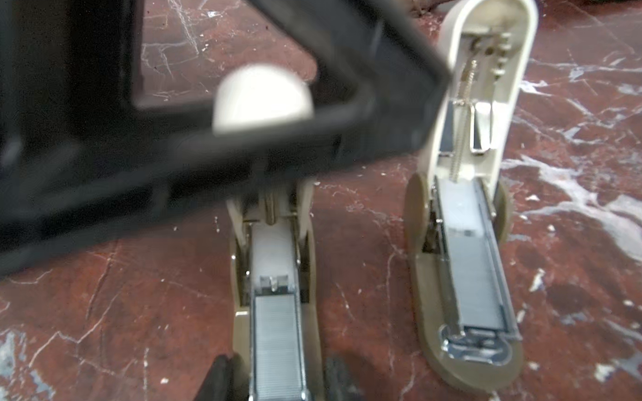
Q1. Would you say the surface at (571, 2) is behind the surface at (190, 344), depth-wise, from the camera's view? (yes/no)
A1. yes

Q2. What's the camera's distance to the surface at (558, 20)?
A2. 9 inches

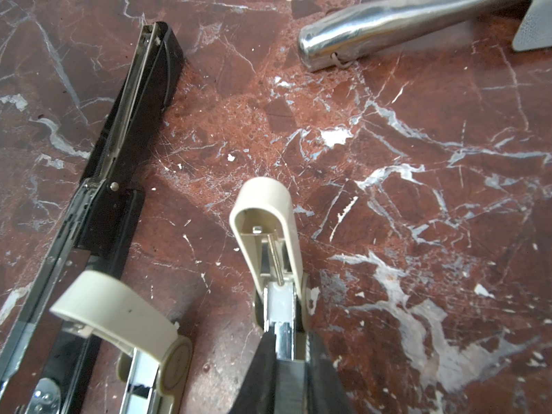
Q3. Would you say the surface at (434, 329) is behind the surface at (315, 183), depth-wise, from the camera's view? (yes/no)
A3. no

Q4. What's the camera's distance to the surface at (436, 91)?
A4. 6 inches

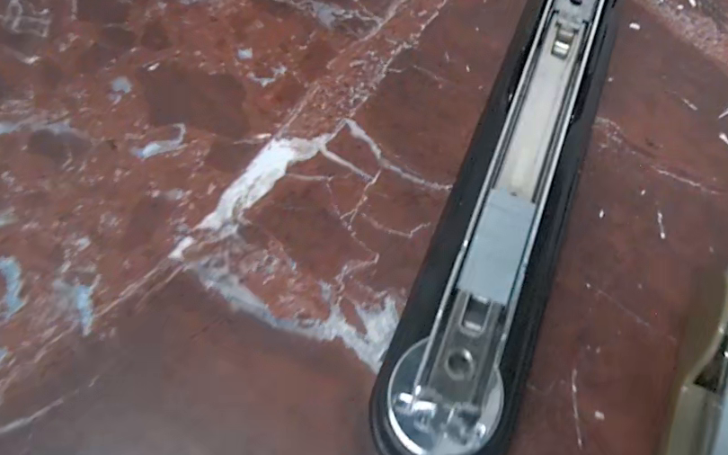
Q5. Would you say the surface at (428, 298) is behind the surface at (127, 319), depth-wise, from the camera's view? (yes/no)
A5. no

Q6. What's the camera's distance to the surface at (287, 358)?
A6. 7 inches

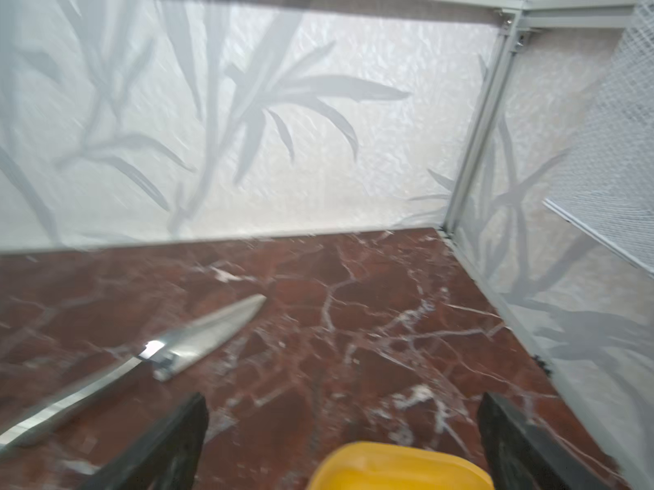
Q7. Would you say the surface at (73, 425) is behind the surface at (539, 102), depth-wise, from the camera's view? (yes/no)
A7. no

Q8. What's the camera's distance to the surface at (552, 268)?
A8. 16 inches

